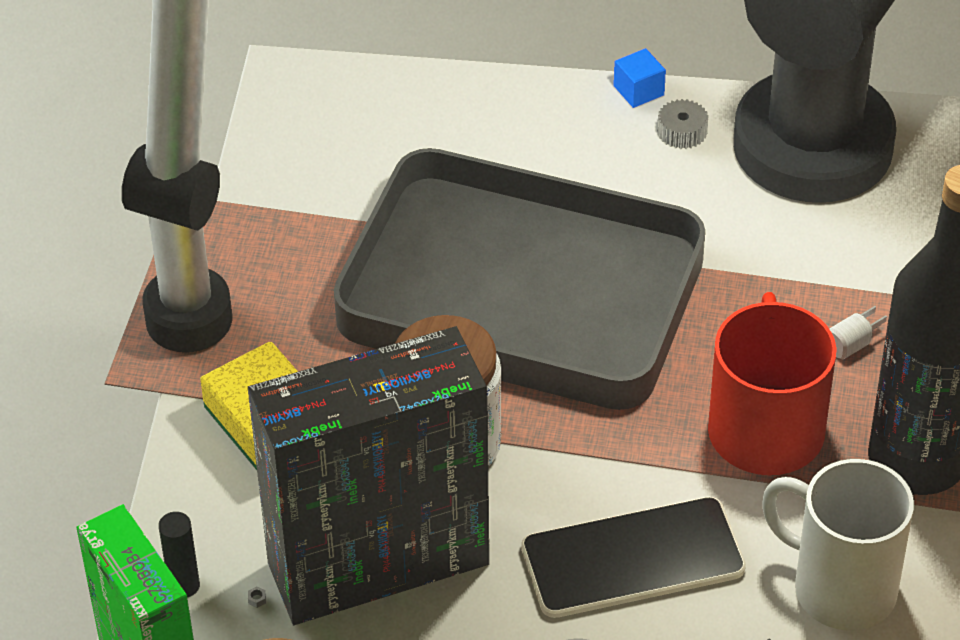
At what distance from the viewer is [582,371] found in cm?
207.0

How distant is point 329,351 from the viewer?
83.93 inches

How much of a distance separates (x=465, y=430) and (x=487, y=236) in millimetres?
375

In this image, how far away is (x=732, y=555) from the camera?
6.516 feet

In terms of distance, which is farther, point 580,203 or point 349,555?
point 580,203

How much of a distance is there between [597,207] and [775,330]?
0.232 m

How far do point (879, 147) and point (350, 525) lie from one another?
0.615m

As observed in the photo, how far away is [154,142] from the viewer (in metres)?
1.999

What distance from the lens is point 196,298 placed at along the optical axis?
2.106m

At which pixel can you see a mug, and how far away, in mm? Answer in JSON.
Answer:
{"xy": [772, 362], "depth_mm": 2079}

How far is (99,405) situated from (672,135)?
106.6 centimetres

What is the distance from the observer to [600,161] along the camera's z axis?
227.4 cm

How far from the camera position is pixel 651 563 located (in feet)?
6.502

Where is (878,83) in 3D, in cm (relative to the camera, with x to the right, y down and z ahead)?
(51.6, -30.6, 346.2)

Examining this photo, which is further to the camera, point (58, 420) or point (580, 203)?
point (58, 420)

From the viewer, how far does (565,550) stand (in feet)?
6.531

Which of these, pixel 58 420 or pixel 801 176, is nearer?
pixel 801 176

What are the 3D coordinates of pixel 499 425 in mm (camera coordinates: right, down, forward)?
(15, 80, 2035)
